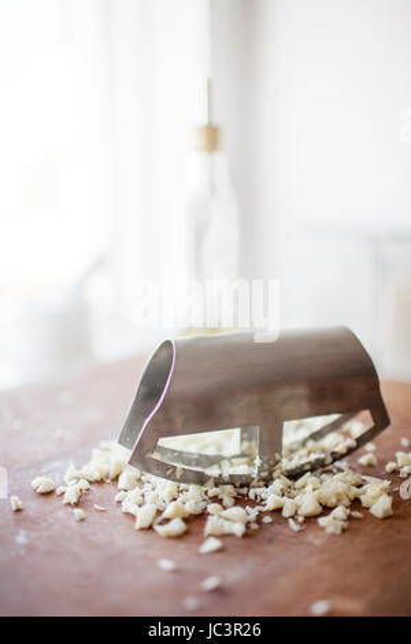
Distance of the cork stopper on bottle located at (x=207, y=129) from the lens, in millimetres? The depth is 928 mm.
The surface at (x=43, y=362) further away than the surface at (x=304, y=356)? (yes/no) Yes.
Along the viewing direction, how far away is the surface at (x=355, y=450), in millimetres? 807 mm from the camera.
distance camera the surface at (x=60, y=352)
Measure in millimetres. Roughly 1246 mm from the viewpoint.
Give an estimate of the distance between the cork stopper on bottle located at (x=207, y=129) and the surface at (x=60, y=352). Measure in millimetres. They're about 432 mm apart.
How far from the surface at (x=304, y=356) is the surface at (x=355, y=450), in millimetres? Roughly 100 mm in a straight line.
